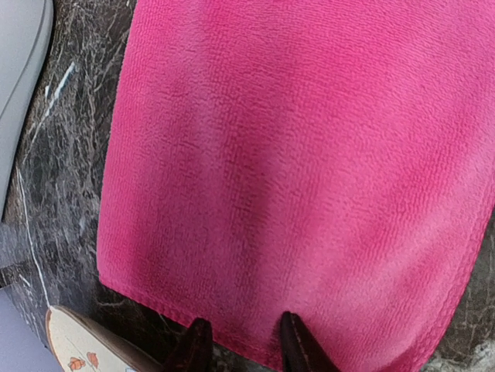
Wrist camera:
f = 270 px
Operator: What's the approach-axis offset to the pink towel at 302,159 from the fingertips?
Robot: 16 mm
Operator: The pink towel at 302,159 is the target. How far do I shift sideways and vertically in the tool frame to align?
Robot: 17 mm to the right; 61 mm up
